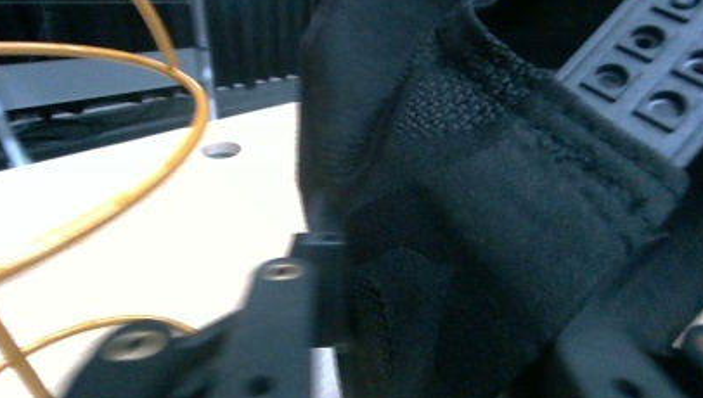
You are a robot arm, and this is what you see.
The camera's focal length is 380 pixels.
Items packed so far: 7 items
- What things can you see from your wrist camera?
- I can see dark fabric held up close, an orange cable, a pale tabletop with a round hole, a grey strip with round holes, and dark gripper parts.
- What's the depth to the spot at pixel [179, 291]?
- The depth is 28.9 cm.
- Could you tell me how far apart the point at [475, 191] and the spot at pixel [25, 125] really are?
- It comes to 226.4 cm.
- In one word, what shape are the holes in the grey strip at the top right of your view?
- Round
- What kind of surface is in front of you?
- A pale, flat tabletop
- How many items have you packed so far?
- 7 items
